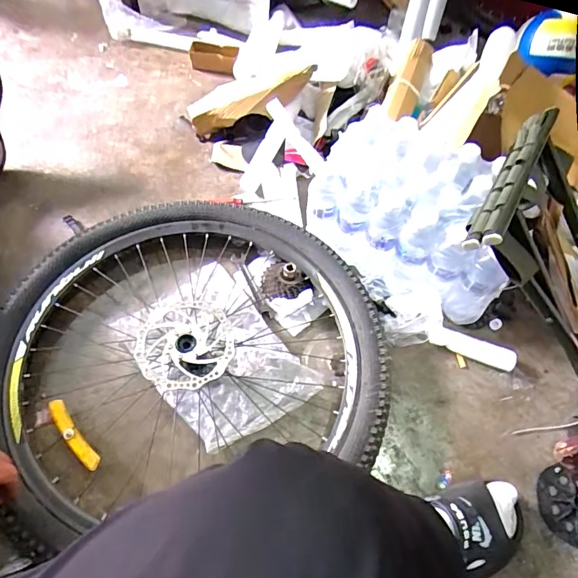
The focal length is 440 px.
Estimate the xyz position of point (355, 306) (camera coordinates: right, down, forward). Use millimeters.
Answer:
(117, 32, 783)

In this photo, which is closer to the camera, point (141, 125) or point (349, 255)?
point (349, 255)

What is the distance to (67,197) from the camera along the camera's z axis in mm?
972

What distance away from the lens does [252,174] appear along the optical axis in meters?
1.02

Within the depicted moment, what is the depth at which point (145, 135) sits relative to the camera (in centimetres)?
108.8

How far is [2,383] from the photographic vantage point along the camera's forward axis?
26.93 inches

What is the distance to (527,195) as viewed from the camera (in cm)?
68.9

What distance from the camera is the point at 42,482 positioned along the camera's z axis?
2.042ft

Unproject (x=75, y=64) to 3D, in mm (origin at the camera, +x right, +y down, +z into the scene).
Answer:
(-577, -607, 1195)

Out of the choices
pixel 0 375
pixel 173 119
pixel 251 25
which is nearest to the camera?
pixel 0 375

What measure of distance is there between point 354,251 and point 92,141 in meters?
0.69

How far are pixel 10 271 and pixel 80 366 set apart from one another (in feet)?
0.87

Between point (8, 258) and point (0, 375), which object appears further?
point (8, 258)

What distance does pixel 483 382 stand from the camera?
795 mm

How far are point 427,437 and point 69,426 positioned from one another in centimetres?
57.0

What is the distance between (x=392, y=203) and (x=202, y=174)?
48.8 cm

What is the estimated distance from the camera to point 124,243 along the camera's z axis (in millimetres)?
842

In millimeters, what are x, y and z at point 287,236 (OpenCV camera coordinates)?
(-3, -102, 863)

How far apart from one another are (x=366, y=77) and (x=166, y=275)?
2.365ft

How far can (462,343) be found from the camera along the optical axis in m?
0.82

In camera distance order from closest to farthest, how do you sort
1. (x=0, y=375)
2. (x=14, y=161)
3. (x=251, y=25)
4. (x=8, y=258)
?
(x=0, y=375)
(x=8, y=258)
(x=14, y=161)
(x=251, y=25)

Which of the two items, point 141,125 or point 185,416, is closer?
point 185,416

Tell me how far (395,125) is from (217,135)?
0.44m
